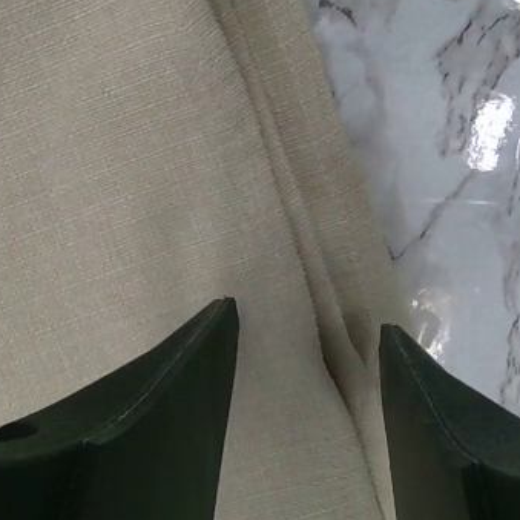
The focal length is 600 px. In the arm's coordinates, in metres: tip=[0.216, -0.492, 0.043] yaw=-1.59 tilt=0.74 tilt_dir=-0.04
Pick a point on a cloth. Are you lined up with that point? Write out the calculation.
Cloth: pixel (32, 164)
Where the gripper would land if it went straight down: (302, 319)
Error right in the picture ≈ -0.072 m
Error up in the picture ≈ 0.044 m
Picture right, in the arm's axes = (cos(yaw), sin(yaw)) = (cos(-1.59), sin(-1.59)) = (-0.019, -1.000)
Picture up, in the arm's axes = (-sin(yaw), cos(yaw)) = (1.000, -0.019)
Move = error right × picture right + error up × picture up = -0.072 × (-0.019, -1.000) + 0.044 × (1.000, -0.019) = (0.045, 0.071) m
Goal = tip + move = (0.216, -0.492) + (0.045, 0.071) = (0.261, -0.421) m
Distance to move = √(0.045² + 0.071²) = 0.084 m
Lined up (within 0.02 m)? 0.084 ≥ 0.02, so no
